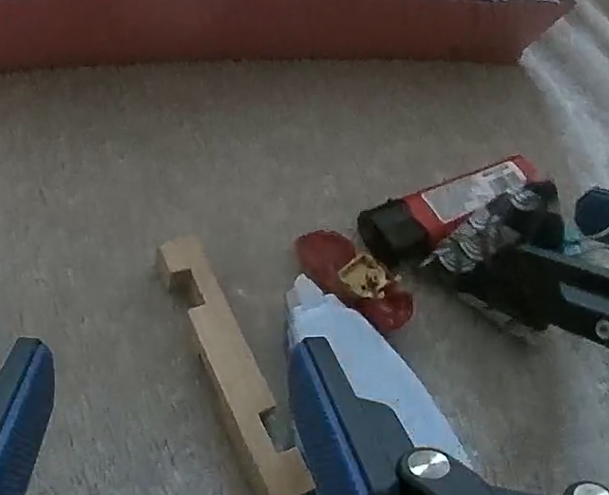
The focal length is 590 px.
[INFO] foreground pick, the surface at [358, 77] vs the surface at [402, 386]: the surface at [402, 386]
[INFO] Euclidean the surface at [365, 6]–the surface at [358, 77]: 0.04 meters
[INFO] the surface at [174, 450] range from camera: 0.13 meters
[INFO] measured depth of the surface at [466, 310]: 0.18 meters
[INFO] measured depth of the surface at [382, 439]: 0.09 meters
